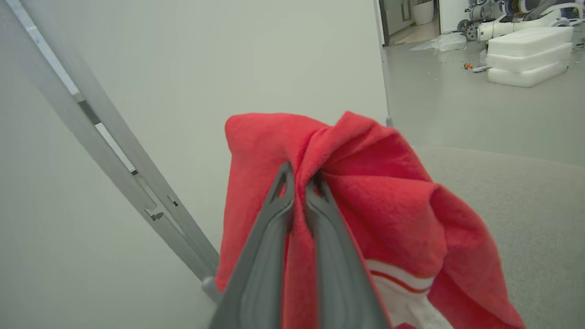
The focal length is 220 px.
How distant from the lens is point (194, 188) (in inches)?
21.72

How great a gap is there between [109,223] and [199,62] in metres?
0.399

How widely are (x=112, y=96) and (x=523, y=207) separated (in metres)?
0.767

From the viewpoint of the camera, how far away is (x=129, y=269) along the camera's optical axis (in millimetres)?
486

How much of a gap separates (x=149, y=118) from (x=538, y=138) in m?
1.604

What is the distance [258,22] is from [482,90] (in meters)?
1.761

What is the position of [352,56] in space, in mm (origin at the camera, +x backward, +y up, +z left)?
(-850, 383, -230)

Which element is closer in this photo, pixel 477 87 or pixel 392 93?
pixel 477 87

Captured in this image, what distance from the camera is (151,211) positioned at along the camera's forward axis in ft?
1.635

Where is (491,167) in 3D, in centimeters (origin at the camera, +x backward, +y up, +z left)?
(-46.3, -2.2, -42.5)

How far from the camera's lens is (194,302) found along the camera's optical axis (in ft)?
1.978

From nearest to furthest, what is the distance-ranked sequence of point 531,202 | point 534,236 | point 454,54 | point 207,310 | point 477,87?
point 534,236 → point 531,202 → point 207,310 → point 477,87 → point 454,54

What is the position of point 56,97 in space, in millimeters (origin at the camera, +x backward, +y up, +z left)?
(-371, 104, 413)

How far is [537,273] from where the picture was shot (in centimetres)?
27.0

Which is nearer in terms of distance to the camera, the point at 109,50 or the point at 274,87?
the point at 109,50

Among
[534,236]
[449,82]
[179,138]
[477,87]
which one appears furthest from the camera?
[449,82]

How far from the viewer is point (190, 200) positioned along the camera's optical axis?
551 mm

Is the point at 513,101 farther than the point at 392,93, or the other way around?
the point at 392,93

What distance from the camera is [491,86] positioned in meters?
1.570

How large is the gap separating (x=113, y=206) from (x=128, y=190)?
0.042 m

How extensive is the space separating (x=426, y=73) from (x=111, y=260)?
2.672 m

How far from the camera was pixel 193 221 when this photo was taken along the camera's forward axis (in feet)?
1.854

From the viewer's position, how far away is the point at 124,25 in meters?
0.415
